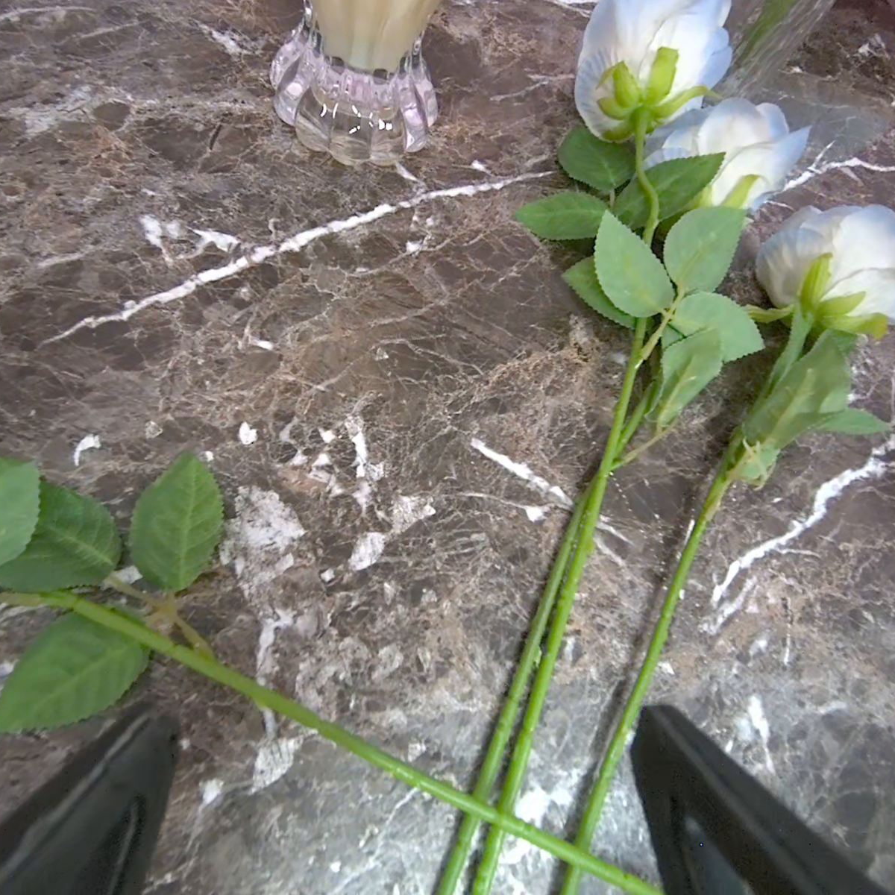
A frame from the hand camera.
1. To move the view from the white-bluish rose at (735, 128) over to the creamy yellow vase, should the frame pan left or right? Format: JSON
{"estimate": "left"}
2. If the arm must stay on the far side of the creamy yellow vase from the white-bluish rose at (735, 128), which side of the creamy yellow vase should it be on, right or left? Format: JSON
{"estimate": "left"}
